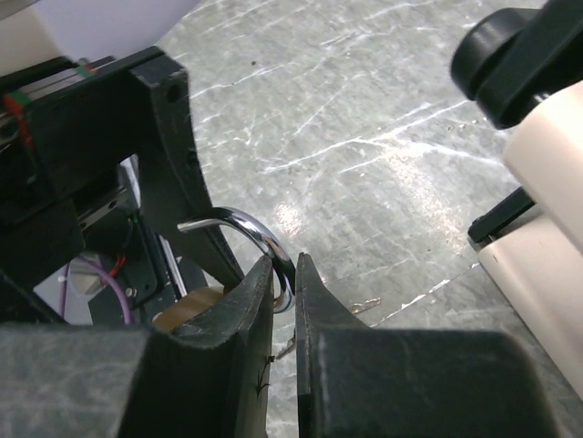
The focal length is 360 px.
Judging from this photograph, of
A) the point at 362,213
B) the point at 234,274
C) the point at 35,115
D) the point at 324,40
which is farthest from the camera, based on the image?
the point at 324,40

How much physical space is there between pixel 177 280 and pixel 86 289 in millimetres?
140

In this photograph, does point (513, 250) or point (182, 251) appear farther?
point (513, 250)

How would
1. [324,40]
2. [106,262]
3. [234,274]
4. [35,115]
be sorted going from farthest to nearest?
[106,262] → [324,40] → [234,274] → [35,115]

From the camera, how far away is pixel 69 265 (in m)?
0.483

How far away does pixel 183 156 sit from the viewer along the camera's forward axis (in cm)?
16.3

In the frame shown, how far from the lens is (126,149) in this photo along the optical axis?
162mm

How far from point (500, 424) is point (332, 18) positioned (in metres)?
0.458

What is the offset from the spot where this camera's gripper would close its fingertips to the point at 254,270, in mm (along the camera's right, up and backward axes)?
(-9, 1, 30)

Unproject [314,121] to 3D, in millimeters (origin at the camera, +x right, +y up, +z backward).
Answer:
(18, 103, -389)

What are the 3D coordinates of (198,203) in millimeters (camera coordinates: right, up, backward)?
(-48, 7, -173)

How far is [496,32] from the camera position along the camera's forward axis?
0.101 metres

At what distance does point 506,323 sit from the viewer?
27.4 centimetres

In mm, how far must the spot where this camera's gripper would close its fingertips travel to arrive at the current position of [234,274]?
51

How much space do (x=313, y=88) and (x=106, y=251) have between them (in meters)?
0.311

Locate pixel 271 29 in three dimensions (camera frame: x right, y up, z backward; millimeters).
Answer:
(-34, 235, -449)

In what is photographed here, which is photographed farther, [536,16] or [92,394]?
[536,16]

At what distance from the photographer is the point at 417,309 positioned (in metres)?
0.302

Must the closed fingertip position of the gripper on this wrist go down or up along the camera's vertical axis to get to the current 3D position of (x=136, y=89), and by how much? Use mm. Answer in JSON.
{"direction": "up", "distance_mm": 68}

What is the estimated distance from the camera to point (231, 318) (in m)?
0.081

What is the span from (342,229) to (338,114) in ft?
0.409

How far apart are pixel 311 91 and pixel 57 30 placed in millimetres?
393

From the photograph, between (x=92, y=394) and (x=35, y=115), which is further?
(x=35, y=115)

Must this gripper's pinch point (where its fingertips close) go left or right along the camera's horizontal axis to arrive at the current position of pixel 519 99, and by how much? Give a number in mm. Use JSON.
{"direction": "right", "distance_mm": 67}

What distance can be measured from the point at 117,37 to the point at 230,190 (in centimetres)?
34.1

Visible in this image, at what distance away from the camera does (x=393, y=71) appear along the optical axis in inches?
14.36

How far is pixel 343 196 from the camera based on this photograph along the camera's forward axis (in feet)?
1.163
